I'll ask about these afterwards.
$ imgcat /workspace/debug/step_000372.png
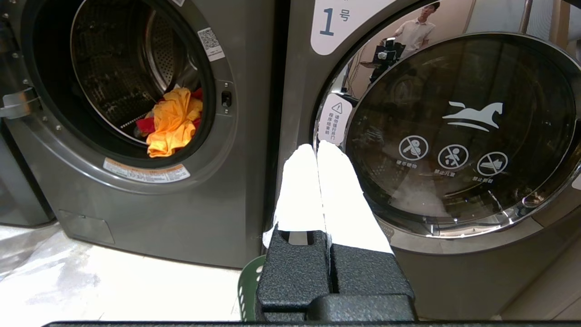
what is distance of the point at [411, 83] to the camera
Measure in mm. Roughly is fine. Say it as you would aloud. five hundred twenty-two millimetres
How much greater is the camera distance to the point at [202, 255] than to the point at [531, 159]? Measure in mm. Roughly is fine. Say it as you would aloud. three hundred eighty-three millimetres
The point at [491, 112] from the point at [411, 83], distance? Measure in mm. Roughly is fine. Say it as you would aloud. one hundred sixty-two millimetres
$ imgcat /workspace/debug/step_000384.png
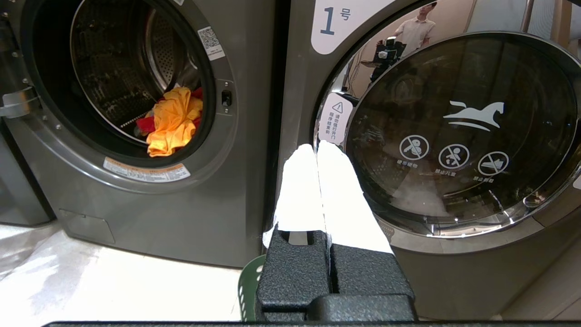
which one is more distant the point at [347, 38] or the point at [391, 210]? the point at [391, 210]
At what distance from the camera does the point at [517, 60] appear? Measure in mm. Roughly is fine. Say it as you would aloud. four hundred eighty-two millimetres
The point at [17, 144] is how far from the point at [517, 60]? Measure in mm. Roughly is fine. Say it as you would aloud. one thousand two hundred ninety-four millimetres
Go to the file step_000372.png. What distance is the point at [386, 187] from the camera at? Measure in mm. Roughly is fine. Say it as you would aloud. six hundred seventy-eight millimetres
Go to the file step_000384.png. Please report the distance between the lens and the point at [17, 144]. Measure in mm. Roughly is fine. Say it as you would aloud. nine hundred twenty-one millimetres
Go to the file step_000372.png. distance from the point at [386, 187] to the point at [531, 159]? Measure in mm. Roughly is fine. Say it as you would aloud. two hundred ninety millimetres
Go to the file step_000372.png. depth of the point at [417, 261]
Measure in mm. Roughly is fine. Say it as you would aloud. seven hundred ninety-two millimetres
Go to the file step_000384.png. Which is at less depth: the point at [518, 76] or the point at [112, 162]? the point at [518, 76]
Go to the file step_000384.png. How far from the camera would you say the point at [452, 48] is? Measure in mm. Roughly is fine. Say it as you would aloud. four hundred seventy-nine millimetres
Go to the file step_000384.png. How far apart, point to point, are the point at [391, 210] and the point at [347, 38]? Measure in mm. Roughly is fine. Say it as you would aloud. four hundred twenty-two millimetres
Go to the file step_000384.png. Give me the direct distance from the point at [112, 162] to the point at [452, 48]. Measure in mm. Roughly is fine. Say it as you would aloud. eight hundred fifty-four millimetres
